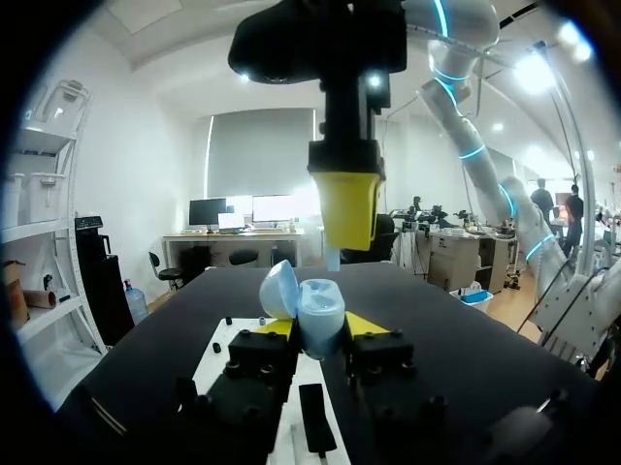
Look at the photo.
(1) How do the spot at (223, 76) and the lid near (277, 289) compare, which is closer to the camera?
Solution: The lid near (277, 289) is closer.
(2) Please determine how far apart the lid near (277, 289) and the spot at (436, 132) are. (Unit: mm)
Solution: They're about 3553 millimetres apart.
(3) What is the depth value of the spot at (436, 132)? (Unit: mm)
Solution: About 2574 millimetres.
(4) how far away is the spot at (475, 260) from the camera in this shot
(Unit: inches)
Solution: Looks like 58.3 inches.
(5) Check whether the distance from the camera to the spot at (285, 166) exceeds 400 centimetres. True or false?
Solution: false
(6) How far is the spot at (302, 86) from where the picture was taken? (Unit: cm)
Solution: Roughly 198.7 centimetres.
